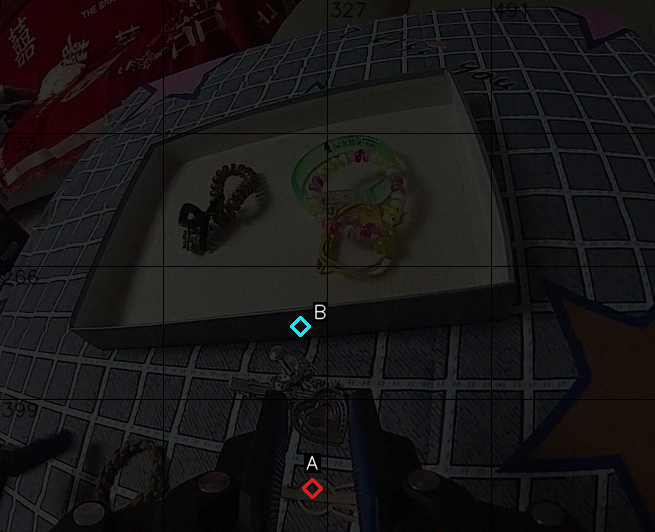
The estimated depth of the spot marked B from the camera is 21.9 cm.
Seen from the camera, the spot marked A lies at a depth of 18.2 cm.
